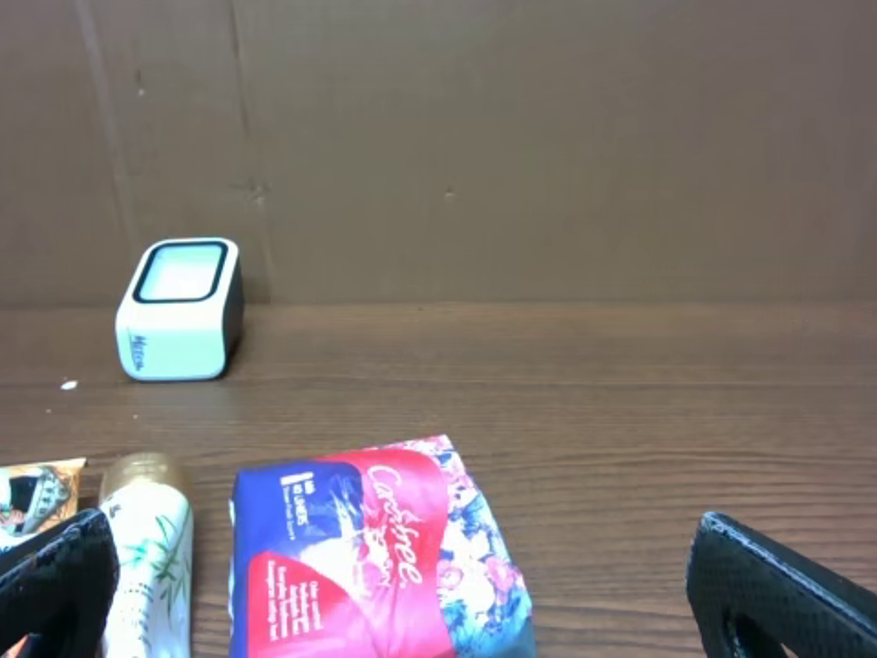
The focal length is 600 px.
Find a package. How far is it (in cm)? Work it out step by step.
Location: (377, 574)
Edges: (234, 547), (505, 547)
Size in pixels = 505 - 234 = 271 px
Real size: about 12.0 cm
Distance = focal length * real size / size in pixels = 600 * 12.0 / 271 = 26.6 cm
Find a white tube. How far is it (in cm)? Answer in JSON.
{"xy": [145, 509], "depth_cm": 29.0}
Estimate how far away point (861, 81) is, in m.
0.519
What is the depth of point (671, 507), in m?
0.352
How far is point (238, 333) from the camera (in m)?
0.554
